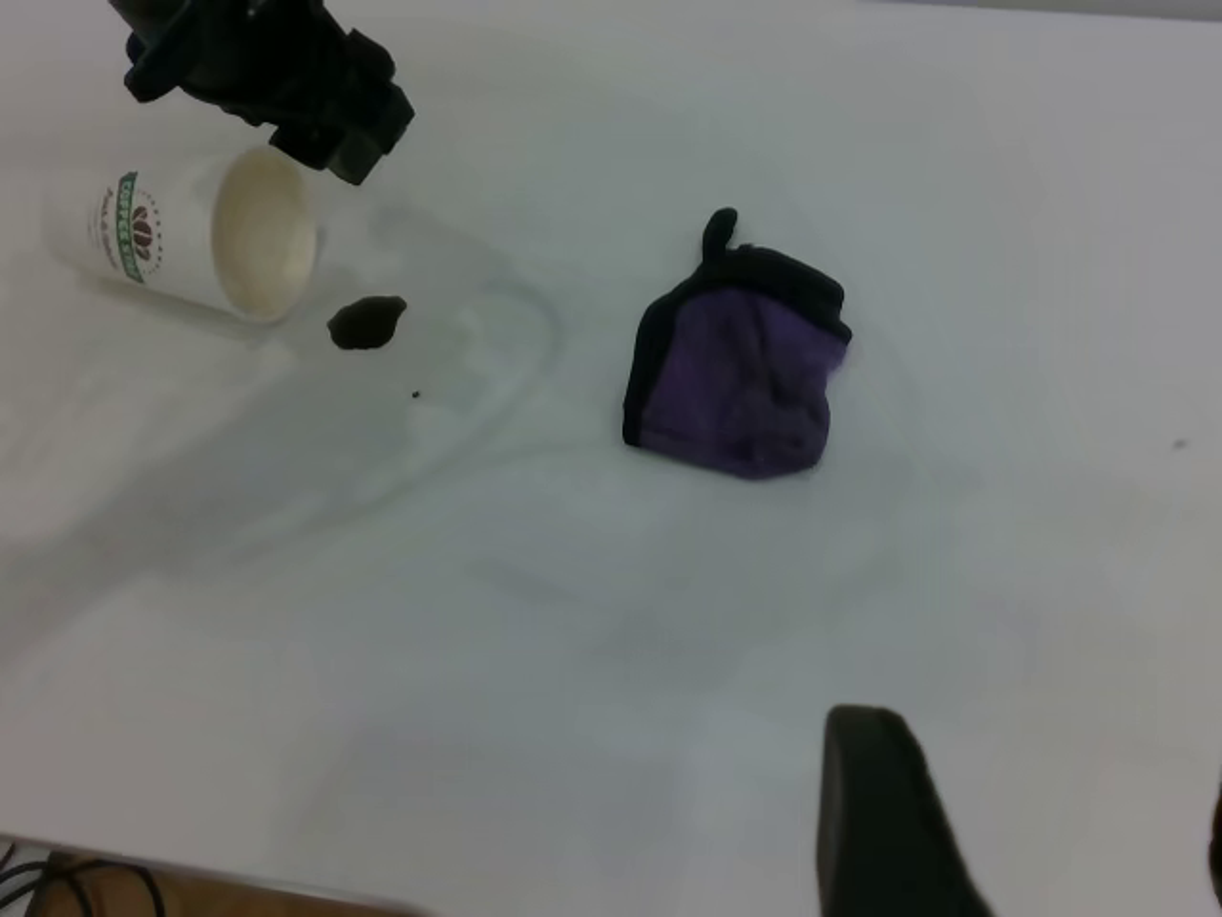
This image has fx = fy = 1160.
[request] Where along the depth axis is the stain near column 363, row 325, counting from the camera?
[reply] 61.6 centimetres.
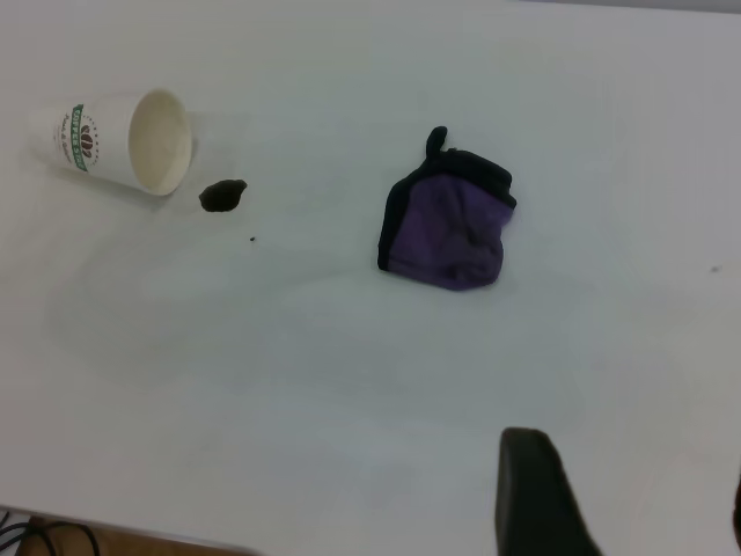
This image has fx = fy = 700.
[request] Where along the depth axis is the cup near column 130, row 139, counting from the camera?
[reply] 57.4 centimetres.
